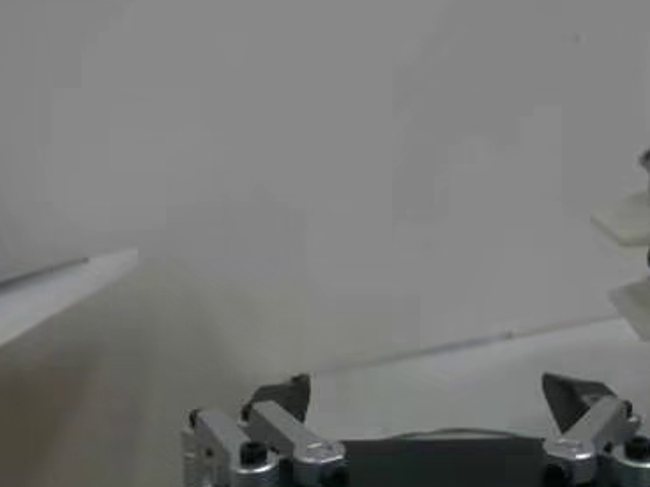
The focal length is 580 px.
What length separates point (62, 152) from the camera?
2.366 feet

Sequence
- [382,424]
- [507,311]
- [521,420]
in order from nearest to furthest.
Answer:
1. [521,420]
2. [382,424]
3. [507,311]

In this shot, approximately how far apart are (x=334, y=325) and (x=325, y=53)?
0.316 meters

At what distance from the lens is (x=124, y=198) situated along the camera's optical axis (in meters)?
0.721

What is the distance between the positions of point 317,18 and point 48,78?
0.317m

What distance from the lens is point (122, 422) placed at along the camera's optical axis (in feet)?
2.593

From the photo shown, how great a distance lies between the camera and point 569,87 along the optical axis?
0.604 meters

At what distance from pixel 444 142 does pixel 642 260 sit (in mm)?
267

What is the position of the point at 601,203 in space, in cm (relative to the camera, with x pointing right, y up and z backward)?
(31.4, 4.5, -62.5)

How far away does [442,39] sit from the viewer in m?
0.617

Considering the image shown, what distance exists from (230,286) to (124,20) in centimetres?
32.2

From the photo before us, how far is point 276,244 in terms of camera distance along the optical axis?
0.702 metres

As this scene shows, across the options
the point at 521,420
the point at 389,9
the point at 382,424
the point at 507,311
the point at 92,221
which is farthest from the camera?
the point at 92,221

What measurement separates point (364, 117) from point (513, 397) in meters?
0.338

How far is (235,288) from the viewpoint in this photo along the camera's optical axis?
2.374 ft

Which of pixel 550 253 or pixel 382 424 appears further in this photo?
pixel 550 253

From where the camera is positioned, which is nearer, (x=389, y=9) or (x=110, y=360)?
(x=389, y=9)

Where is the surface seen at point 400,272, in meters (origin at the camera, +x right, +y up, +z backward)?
(0.091, -0.035, -0.684)

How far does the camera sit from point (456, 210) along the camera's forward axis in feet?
2.152

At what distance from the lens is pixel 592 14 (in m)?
0.584

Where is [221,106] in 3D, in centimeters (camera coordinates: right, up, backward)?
(-11.4, 15.4, -67.6)

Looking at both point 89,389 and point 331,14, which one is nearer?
point 331,14

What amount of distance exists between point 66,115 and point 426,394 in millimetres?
517
